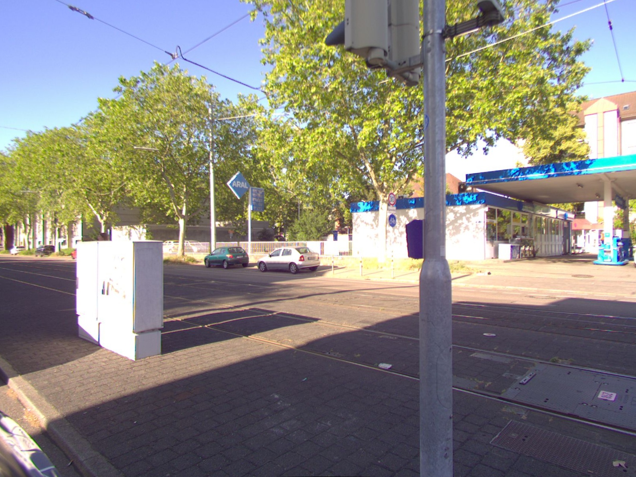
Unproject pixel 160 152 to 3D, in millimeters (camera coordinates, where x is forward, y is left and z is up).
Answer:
(30634, 12004, 6379)

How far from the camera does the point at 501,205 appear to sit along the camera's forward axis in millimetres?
24355

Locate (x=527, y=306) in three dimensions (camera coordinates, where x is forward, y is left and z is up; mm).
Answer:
(8388, -4504, -1414)

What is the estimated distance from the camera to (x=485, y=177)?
875 inches

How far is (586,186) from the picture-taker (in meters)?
23.7

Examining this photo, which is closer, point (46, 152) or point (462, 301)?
point (462, 301)

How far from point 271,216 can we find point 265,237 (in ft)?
9.67

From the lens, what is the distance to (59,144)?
140ft

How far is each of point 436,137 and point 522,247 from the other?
2543 cm

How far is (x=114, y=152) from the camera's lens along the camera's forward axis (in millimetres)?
33050

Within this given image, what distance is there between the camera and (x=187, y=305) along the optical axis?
360 inches

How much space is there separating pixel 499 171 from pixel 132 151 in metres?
26.5

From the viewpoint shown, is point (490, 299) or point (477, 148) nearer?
point (490, 299)

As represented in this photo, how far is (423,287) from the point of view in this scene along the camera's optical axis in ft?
45.5

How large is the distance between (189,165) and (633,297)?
31174mm

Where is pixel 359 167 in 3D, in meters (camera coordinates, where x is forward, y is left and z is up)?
(25.67, -2.74, 4.44)

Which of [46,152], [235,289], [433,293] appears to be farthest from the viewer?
[46,152]

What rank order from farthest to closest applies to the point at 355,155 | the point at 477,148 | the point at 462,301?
the point at 355,155 → the point at 477,148 → the point at 462,301

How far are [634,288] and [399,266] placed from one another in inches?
389

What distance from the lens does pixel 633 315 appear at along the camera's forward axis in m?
7.15

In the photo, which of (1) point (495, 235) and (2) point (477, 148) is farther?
(1) point (495, 235)

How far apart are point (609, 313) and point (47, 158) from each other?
46193 millimetres

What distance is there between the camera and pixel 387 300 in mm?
9402
